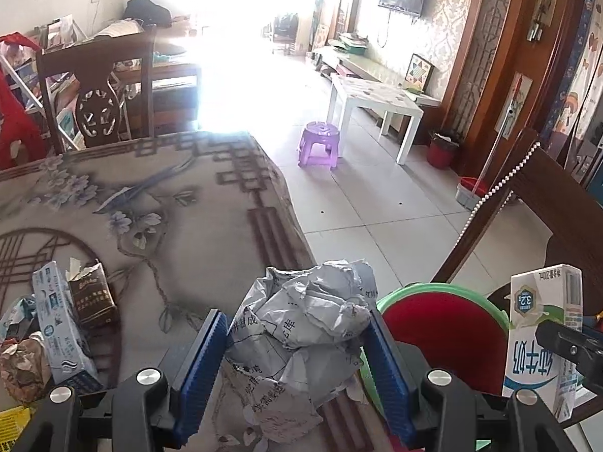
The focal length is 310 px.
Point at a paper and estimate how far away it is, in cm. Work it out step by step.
Location: (295, 330)
Edges: (230, 328), (361, 361)
Size in the image = sqrt((361 - 230)^2 + (361 - 328)^2) = 135 px
Real size: about 4.9 cm
Depth = focal length * real size / size in the image = 310 * 4.9 / 135 = 11.3 cm
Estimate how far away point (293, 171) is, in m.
1.88
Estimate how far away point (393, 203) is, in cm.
178.2
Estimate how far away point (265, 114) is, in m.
2.47
